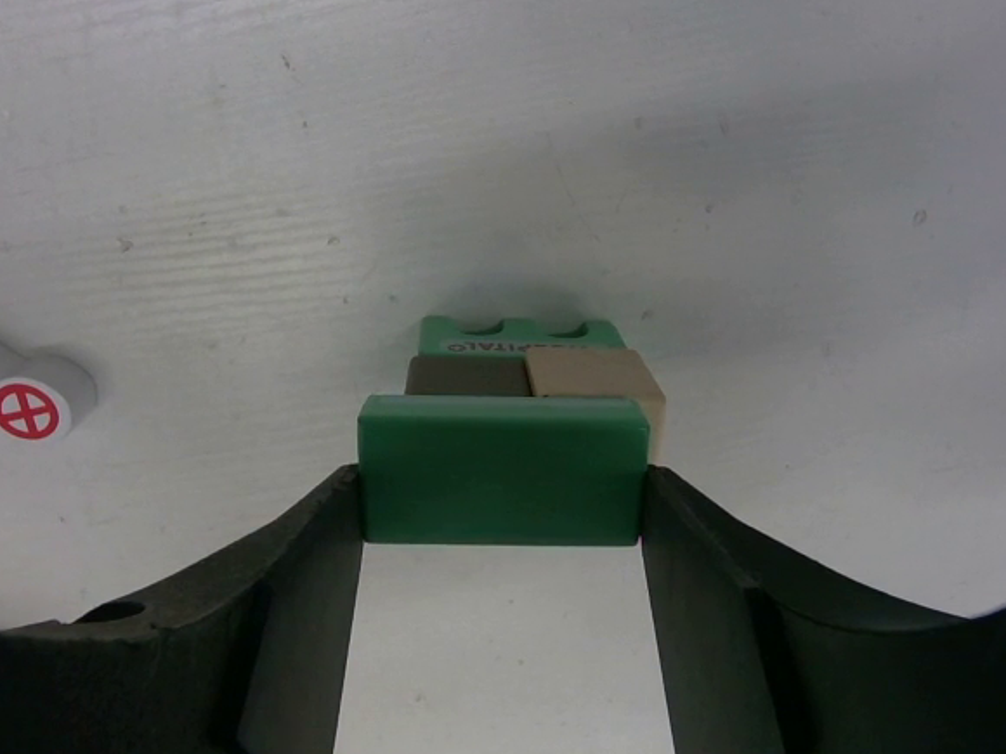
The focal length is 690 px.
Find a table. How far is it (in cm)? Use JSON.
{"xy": [725, 118], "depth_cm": 18.6}
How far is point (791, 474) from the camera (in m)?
0.240
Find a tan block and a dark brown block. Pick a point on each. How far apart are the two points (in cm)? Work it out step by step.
Tan block: at (590, 380), depth ≈ 15.9 cm
Dark brown block: at (467, 377), depth ≈ 16.1 cm
Offset in the image plane ≈ 2.9 cm
Depth offset = 16.1 - 15.9 = 0.2 cm
Straight-line distance = √(offset in the image plane² + depth offset²) = √(2.9² + 0.2²) = 2.9 cm
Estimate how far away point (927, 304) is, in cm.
21.6
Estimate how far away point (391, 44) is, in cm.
17.1
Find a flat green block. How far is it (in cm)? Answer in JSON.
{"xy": [503, 467], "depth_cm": 13.6}
